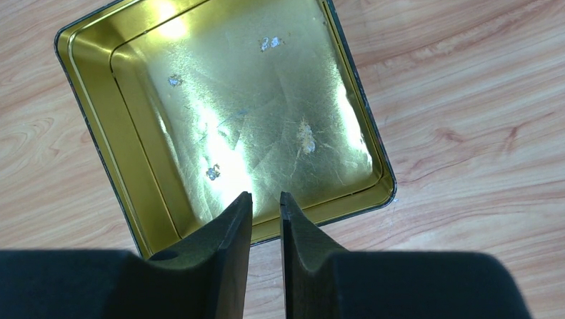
Tell me how far into the scene point x=333, y=58 sits, measured from the camera. I need it in mm. No need to be exact.
=> Maybe 217 millimetres.
Point to a gold tin.
=> x=99, y=119
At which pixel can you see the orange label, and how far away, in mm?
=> This image doesn't seem to have an orange label in it.
